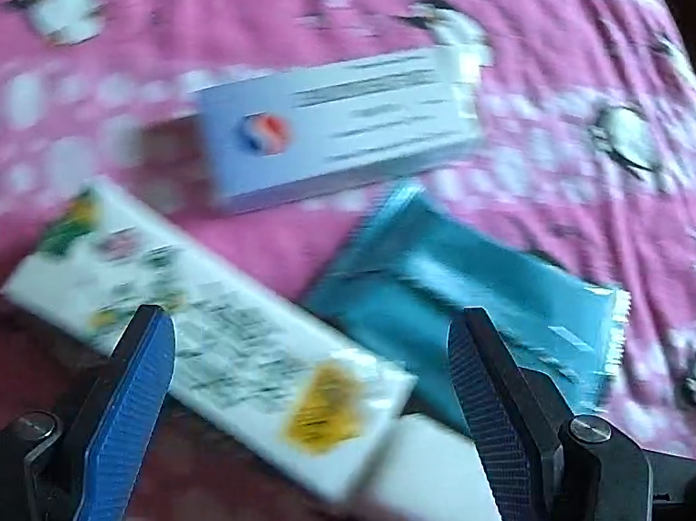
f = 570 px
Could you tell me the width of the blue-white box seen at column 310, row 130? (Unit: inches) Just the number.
2.0
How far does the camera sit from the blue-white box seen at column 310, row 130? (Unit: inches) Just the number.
8.3
